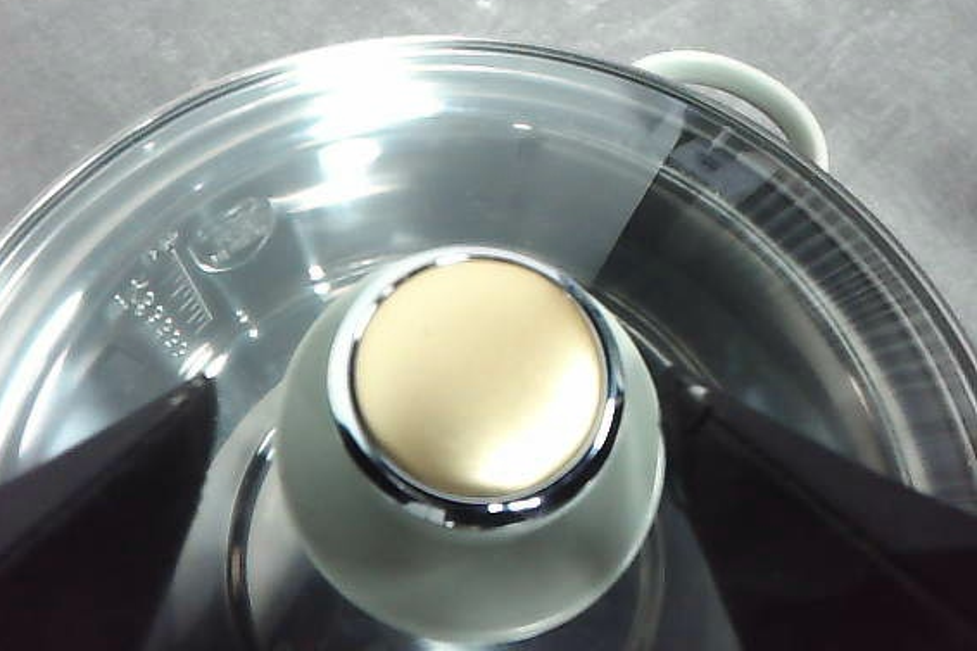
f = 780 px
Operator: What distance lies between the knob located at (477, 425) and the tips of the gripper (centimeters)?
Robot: Something like 1.3 cm.
